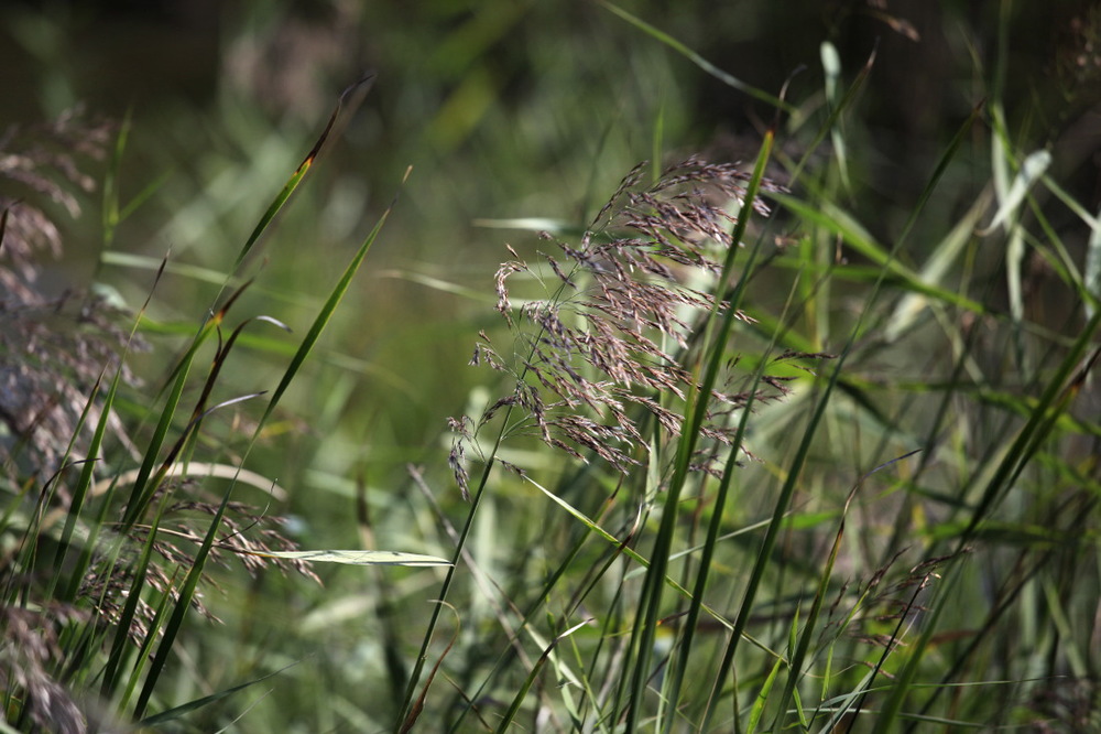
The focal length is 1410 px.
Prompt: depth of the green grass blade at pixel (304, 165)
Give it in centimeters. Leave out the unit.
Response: 84.8

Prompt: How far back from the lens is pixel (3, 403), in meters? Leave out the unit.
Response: 1.092

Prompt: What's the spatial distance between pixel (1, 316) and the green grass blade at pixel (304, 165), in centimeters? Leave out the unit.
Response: 35.1

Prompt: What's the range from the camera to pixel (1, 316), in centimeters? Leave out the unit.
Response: 106.2

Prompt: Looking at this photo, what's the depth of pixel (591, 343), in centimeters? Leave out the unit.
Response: 80.7

